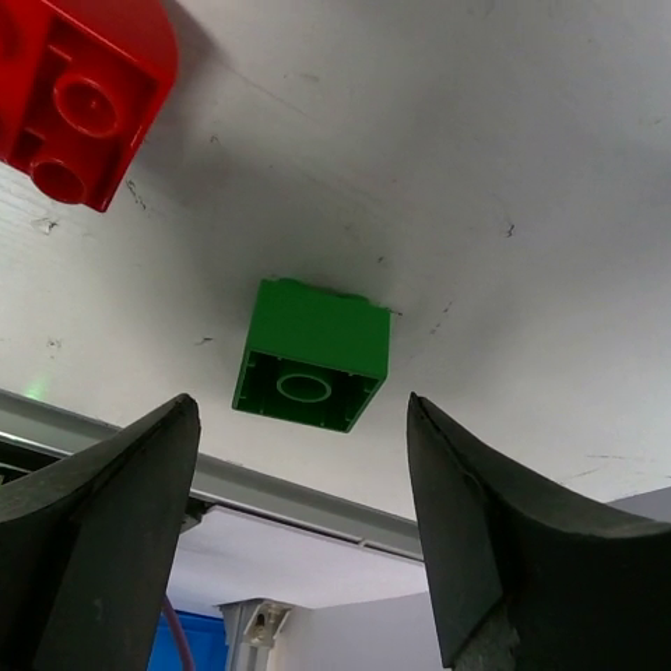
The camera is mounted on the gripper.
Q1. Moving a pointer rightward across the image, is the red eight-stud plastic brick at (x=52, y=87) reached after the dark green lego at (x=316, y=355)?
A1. No.

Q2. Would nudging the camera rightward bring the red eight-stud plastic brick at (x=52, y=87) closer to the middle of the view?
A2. No.

